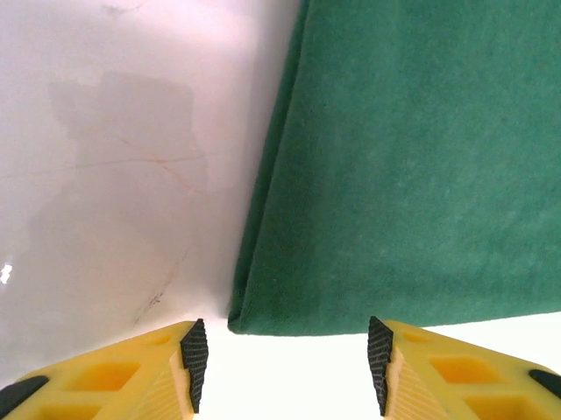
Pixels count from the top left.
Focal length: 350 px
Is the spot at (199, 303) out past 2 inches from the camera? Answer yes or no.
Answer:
Yes
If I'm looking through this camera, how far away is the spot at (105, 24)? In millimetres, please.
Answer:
About 82 millimetres
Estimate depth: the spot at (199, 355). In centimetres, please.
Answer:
About 8.8 centimetres
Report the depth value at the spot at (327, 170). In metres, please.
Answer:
About 0.109 metres
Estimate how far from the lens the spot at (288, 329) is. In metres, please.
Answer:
About 0.117 metres
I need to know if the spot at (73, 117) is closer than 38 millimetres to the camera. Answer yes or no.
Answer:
No
